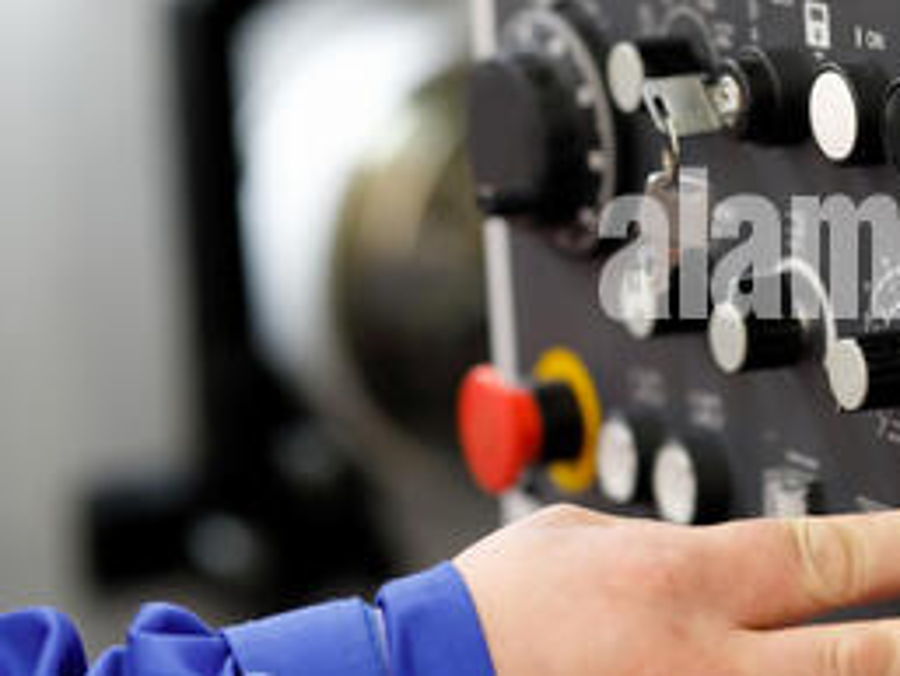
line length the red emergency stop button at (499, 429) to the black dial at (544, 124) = 0.4 ft
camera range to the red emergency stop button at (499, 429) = 4.1 ft
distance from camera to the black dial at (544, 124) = 3.9 ft
